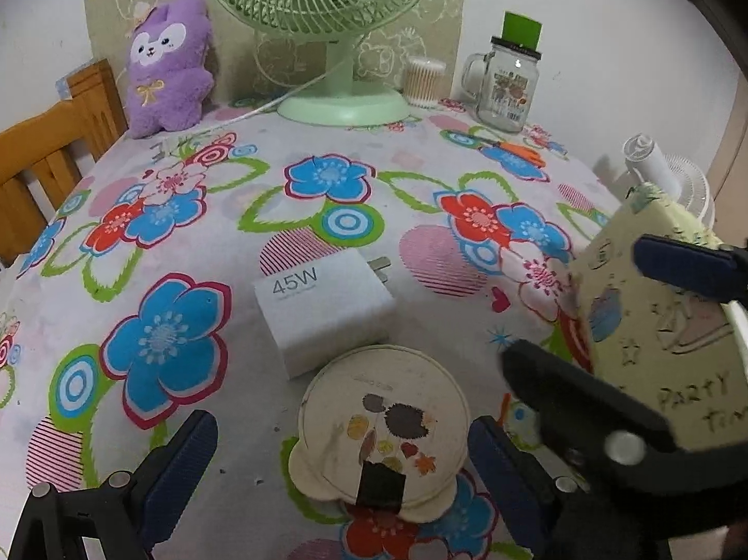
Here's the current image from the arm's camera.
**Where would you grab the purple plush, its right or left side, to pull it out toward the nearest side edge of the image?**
left

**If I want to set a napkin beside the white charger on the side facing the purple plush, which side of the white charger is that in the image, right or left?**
left

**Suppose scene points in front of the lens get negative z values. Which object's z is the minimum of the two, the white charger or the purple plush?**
the purple plush

